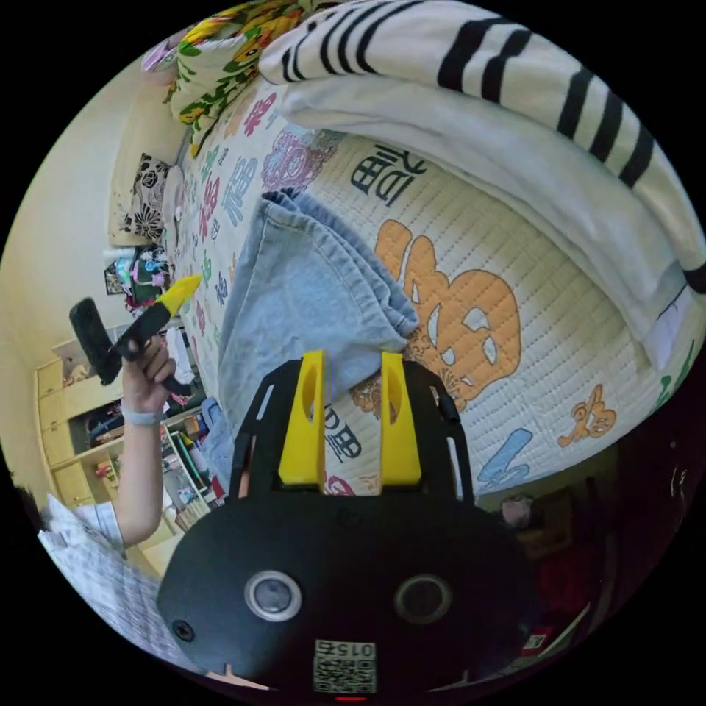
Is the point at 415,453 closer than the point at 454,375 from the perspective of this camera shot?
Yes

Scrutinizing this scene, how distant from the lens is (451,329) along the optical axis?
6.07 inches

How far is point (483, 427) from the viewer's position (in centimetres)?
15.4

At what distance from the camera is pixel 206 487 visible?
1691 mm

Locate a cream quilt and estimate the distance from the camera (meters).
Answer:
(500, 294), 0.124 meters

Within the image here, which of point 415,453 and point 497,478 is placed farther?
point 497,478

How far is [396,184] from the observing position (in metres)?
0.141

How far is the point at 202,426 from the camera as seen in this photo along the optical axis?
195.1 cm

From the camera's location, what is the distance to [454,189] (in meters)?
0.117

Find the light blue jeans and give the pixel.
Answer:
(309, 294)

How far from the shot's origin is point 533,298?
0.360 ft

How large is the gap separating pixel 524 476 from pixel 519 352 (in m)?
0.125

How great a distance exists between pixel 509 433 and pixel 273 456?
0.177 m

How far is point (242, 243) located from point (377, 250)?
285 mm

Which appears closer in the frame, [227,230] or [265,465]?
[265,465]

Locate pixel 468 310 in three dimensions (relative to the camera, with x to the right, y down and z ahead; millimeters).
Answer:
(84, -36, 142)

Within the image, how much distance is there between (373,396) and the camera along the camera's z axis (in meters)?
0.216

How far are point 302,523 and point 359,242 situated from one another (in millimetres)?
204

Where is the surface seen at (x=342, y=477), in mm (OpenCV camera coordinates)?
(-23, 189, 301)
